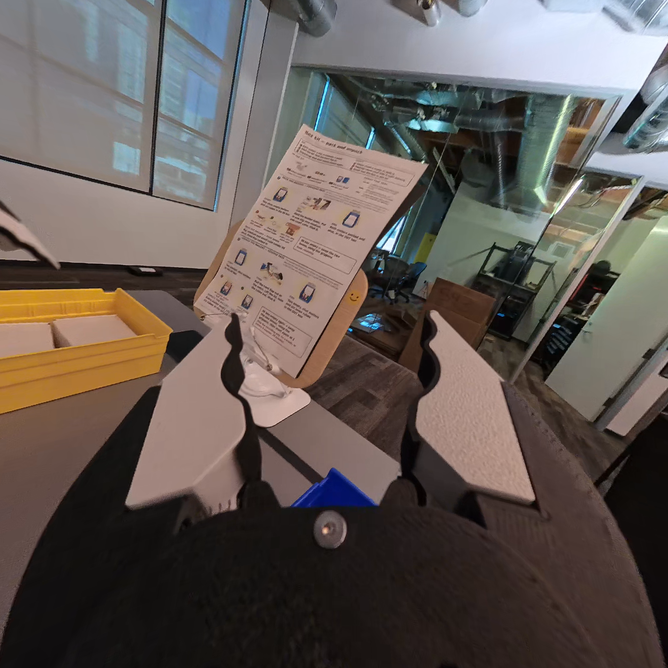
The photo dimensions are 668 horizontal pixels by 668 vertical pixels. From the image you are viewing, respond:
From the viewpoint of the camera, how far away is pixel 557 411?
3.217m

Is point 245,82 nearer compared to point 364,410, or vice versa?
point 364,410

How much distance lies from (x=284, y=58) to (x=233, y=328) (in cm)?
389.0

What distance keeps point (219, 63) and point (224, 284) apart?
3.489m

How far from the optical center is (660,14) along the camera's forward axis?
1.538 metres

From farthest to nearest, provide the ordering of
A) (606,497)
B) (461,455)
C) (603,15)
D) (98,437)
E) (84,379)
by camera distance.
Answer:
1. (603,15)
2. (606,497)
3. (84,379)
4. (98,437)
5. (461,455)

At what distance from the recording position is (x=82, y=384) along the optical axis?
0.464 metres

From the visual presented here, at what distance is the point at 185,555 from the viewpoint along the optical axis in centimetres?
4.7

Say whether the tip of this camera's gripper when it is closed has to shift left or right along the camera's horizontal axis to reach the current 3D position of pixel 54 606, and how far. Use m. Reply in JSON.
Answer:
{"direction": "left", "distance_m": 0.043}

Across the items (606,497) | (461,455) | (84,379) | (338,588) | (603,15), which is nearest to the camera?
(338,588)

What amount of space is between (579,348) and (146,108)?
5524mm

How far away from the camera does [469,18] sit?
6.911 feet

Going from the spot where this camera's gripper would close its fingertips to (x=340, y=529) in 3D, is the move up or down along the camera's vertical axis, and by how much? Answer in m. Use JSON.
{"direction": "down", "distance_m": 0.049}

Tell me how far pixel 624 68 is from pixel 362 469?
113.28 inches

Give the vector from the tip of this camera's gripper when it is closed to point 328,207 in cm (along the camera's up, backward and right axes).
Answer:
(21.9, -36.1, -0.9)

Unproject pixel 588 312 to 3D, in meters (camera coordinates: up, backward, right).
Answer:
(0.350, -4.510, 4.101)

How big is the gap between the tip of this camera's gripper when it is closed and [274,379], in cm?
55.4

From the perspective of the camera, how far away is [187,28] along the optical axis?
2.445 metres

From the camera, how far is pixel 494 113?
3.400 meters

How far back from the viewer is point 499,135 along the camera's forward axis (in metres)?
3.782

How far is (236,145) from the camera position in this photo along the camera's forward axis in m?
3.174

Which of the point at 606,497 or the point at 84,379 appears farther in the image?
the point at 606,497

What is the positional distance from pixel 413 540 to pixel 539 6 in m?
3.236

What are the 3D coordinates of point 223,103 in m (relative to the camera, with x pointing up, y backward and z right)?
(2.421, -2.943, -1.160)

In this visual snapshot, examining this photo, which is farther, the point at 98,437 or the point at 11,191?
the point at 11,191

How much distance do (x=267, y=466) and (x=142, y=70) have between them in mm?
3404

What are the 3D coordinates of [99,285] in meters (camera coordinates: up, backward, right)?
(0.409, -2.378, -1.991)
